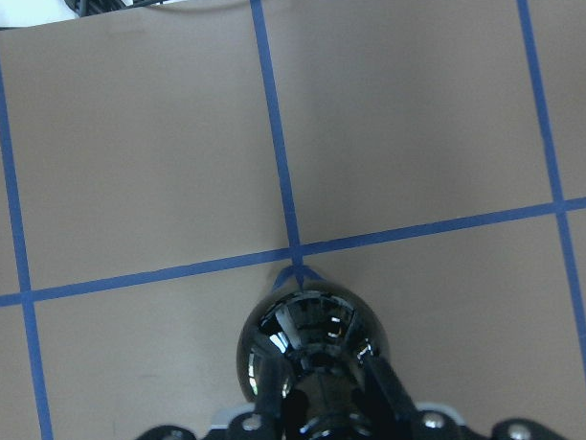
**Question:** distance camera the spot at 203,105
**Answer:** 40.0 centimeters

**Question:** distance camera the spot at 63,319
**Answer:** 38.9 centimeters

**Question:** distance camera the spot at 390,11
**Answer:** 40.6 centimeters

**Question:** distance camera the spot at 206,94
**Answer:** 40.0 centimeters

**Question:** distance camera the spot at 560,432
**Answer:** 39.3 centimeters

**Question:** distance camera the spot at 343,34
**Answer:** 40.4 centimeters

